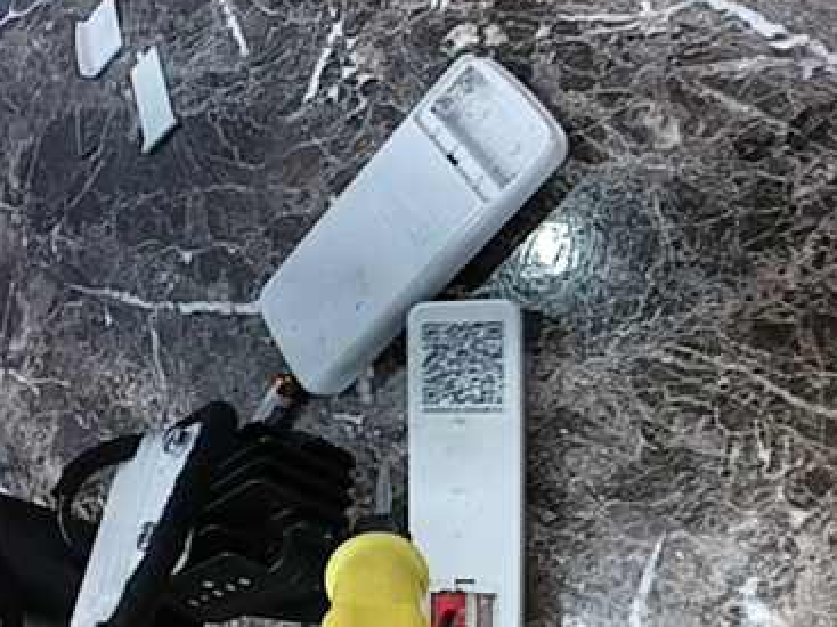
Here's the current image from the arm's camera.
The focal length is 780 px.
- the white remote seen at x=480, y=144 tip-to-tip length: 13.0cm.
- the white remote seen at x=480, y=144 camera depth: 25.8cm.
